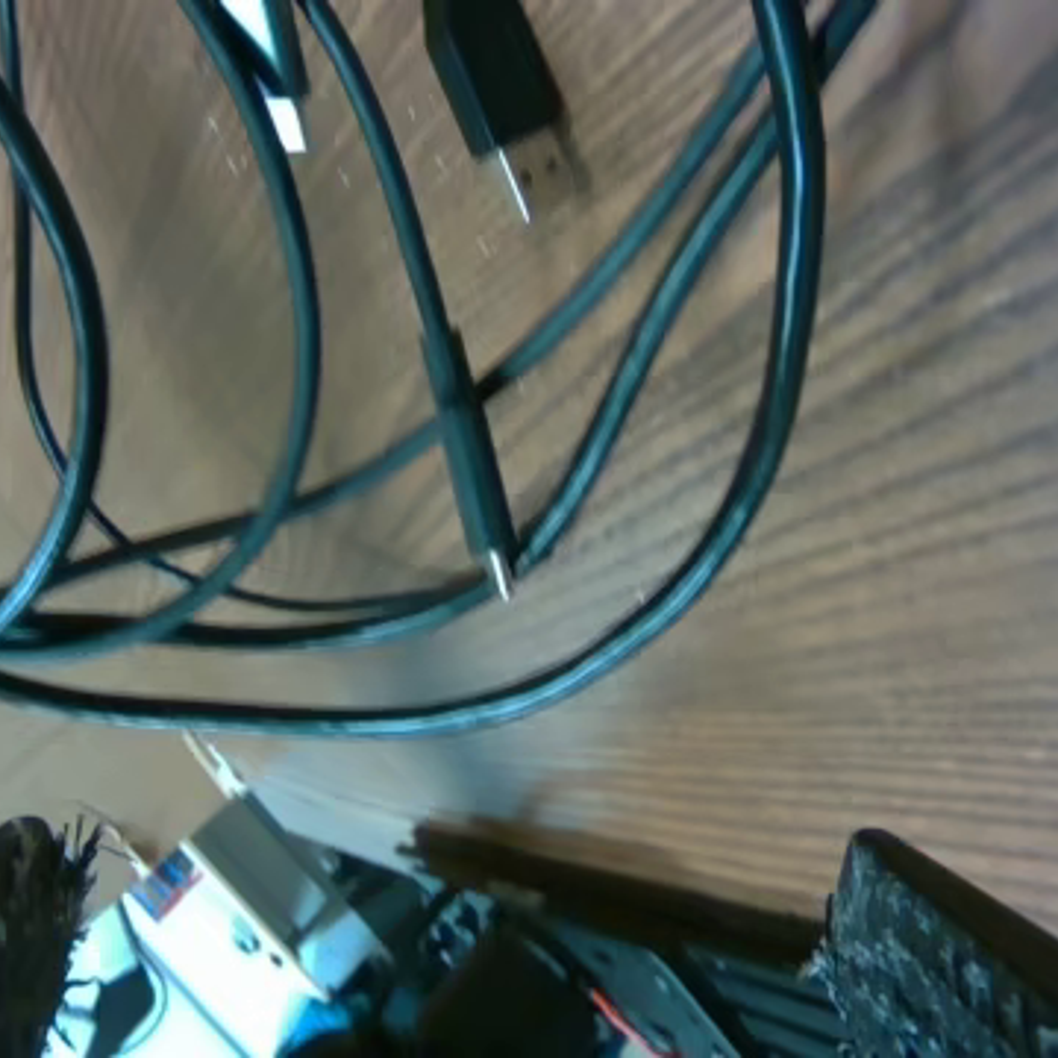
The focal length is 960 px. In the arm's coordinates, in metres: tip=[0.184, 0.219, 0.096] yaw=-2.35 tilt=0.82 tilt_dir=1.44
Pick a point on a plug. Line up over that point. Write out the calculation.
Plug: at (518, 74)
Where the gripper would land: (926, 337)
Offset right in the image ≈ -0.077 m
Offset up in the image ≈ 0.018 m
Image right, in the arm's axes = (cos(yaw), sin(yaw)) = (cos(-2.35), sin(-2.35)) = (-0.703, -0.711)
Image up, in the arm's axes = (-sin(yaw), cos(yaw)) = (0.711, -0.703)
Move = offset right · image right + offset up · image up = -0.077 · (-0.703, -0.711) + 0.018 · (0.711, -0.703) = (0.067, 0.042) m
Goal = tip + move = (0.184, 0.219) + (0.067, 0.042) = (0.251, 0.261) m
Length of the move = √(0.067² + 0.042²) = 0.079 m
Already lined up (within 0.02 m)? 0.079 ≥ 0.02, so no
